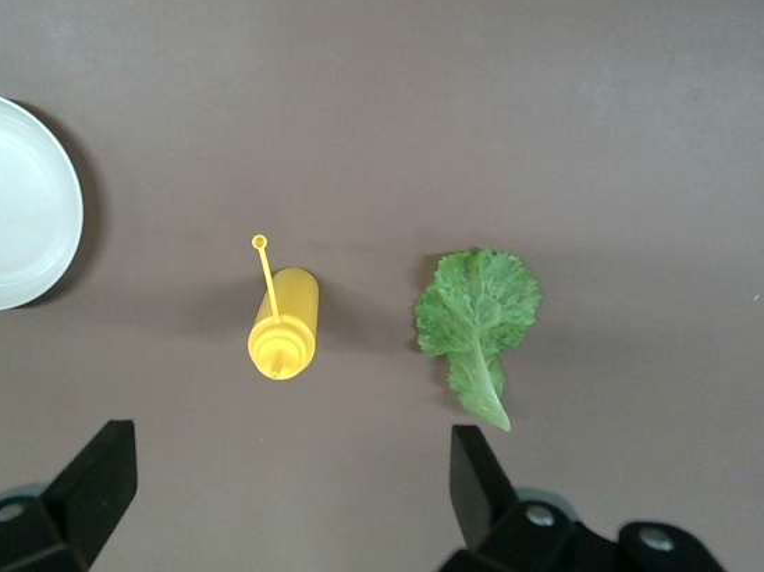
The distance from the gripper fingertips to the green lettuce leaf at (x=476, y=311) is what in inches? -> 14.5
The yellow squeeze bottle at (x=284, y=329) — left of the gripper or not? -> yes
How much does the wrist need to advance for the fingertips to be even with the yellow squeeze bottle at (x=284, y=329) in inches? -> 8.2
